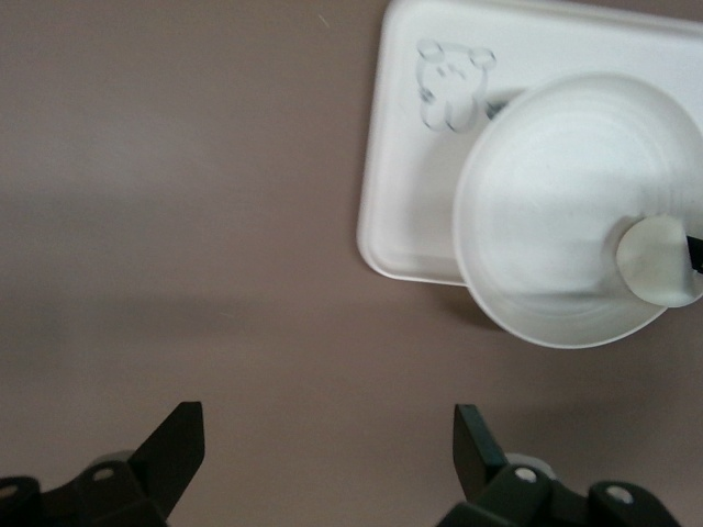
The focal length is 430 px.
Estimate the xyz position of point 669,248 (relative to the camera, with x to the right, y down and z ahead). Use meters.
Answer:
(0.243, -0.015, 0.326)

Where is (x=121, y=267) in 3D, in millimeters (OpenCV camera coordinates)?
(-186, -1, 338)

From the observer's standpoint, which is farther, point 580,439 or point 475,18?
point 580,439

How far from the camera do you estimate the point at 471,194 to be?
337 millimetres

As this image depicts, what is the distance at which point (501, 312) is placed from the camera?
1.088 feet

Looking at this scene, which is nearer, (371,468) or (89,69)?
(89,69)

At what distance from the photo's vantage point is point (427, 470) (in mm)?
386

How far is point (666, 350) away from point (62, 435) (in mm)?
534

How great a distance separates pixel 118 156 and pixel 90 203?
0.141ft

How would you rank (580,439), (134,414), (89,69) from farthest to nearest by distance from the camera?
(580,439), (134,414), (89,69)

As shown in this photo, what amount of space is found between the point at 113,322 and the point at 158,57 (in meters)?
0.209

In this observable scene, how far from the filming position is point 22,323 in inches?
13.42

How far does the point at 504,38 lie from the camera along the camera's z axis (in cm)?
31.9

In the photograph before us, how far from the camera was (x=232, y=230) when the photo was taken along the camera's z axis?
1.108 ft

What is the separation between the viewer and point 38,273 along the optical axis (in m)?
0.335

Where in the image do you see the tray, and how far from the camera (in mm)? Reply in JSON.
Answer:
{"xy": [413, 187], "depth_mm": 335}

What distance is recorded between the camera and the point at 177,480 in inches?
5.11

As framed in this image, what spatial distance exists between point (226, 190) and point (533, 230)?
247 mm
